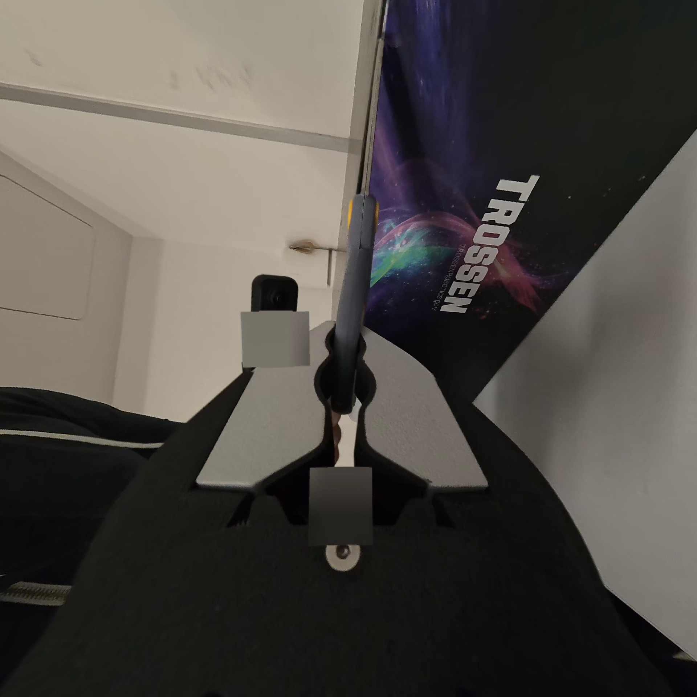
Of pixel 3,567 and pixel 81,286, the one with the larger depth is pixel 81,286.
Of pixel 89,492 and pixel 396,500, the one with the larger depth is pixel 89,492.
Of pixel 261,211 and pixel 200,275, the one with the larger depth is pixel 200,275.
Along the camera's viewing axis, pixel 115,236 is 1.62 m out.
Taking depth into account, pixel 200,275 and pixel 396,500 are 2.01 m apart.
